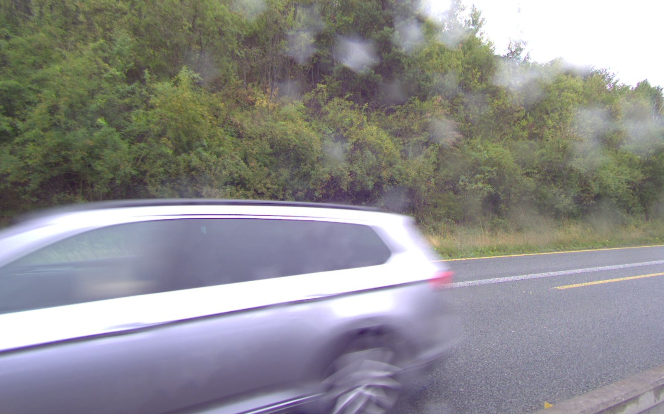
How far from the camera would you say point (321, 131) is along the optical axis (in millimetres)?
16282

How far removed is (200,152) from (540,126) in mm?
20801

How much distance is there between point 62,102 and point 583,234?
18.5 meters

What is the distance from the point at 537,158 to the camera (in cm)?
2051

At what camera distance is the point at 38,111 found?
9.17 metres

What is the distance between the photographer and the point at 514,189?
1756 centimetres

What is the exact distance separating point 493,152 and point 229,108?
447 inches

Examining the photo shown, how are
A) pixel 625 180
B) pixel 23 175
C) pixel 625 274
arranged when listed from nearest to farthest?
pixel 625 274, pixel 23 175, pixel 625 180

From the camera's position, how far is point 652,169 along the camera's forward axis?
25.2 m

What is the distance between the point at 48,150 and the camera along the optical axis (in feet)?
31.3

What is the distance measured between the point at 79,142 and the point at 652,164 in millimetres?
30256

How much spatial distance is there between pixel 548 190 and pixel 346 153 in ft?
37.8

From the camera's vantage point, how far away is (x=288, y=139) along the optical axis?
44.1 feet

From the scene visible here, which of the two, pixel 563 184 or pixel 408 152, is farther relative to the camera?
pixel 563 184

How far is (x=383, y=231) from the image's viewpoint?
120 inches

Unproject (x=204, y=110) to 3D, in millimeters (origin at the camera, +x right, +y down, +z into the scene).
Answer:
(-3682, -2701, 11755)

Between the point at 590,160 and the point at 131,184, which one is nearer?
the point at 131,184

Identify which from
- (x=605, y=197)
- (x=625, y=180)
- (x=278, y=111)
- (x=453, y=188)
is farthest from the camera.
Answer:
(x=625, y=180)

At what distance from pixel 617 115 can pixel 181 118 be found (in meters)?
30.0

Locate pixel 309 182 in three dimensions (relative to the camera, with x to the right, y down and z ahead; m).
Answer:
(-0.72, -0.77, 13.13)

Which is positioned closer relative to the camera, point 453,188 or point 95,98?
point 95,98

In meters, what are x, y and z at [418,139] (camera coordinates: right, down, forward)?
(3.46, -2.62, 15.88)

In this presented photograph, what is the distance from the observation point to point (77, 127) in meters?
9.24
